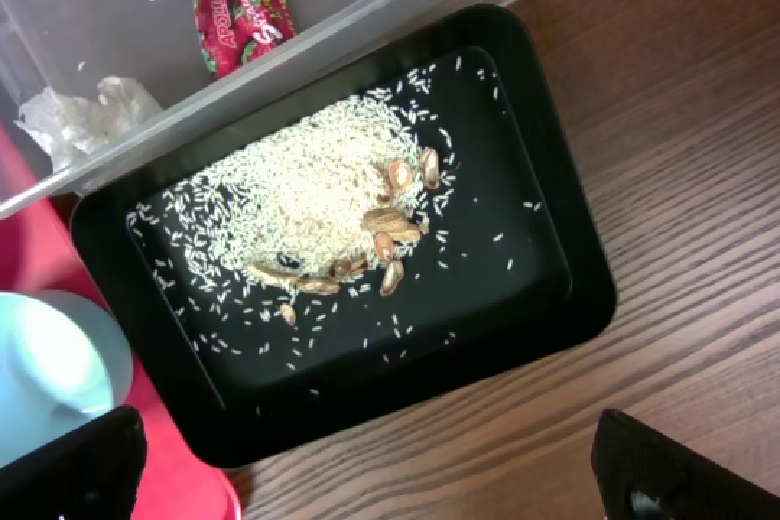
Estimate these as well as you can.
(1) In end-effector terms, how much left/right and up/down until the tool tip points at the red wrapper at (243, 26) in cm?
Solution: Left by 7.1 centimeters; up by 8.1 centimeters.
(2) Does the black tray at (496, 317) lie left or right of the jaws?
Solution: Right.
(3) How far does the arm still need to advance before the fingertips are even with the red wrapper at (243, 26) in cm?
Solution: 21.7 centimeters.
(4) Would the hand remain short of the black tray following a 40 centimeters forward move along its axis?
Solution: No.
